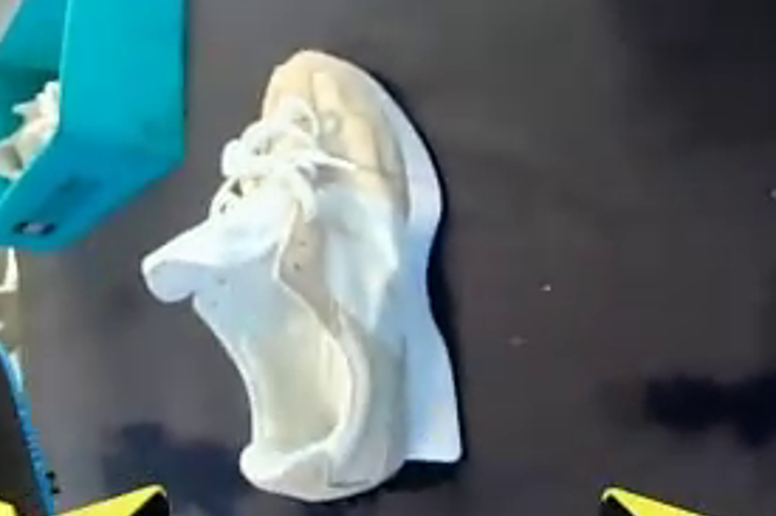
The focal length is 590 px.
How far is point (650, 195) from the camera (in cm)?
28.1
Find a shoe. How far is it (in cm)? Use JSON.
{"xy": [306, 266], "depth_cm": 29.1}
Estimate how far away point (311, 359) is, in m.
0.319
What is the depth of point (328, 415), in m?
0.320
